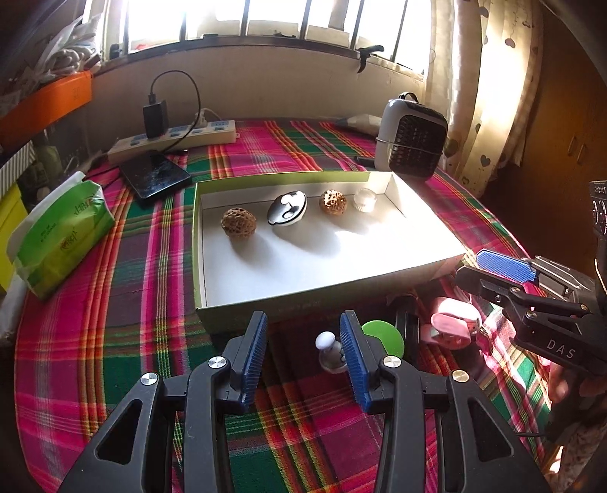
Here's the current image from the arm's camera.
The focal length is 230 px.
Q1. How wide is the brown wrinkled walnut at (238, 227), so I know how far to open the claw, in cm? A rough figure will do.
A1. 3

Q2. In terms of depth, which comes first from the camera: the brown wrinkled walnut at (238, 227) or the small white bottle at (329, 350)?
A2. small white bottle

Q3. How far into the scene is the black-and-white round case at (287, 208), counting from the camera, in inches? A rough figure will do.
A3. 9

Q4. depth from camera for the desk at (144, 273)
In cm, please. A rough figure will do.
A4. 17

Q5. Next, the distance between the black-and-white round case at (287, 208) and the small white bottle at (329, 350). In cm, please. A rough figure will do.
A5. 14

